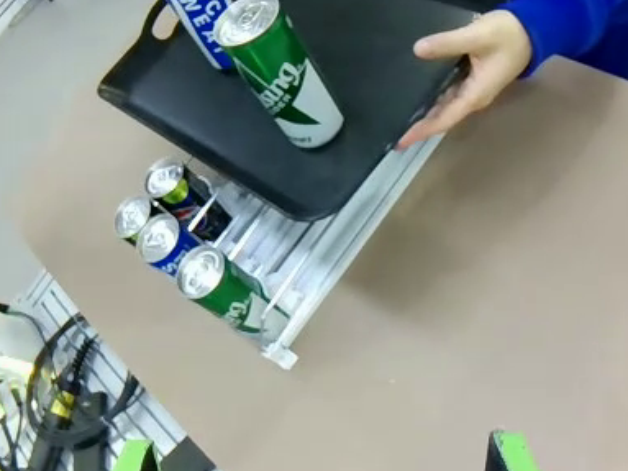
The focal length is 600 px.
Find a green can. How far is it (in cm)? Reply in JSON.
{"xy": [210, 279], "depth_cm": 51.1}
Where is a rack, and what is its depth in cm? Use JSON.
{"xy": [297, 258], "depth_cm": 65.1}
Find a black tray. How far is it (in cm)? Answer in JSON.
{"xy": [359, 4], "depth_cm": 58.5}
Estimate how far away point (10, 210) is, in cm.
94.4
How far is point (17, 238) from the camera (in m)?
2.429
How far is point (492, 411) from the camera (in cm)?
51.1
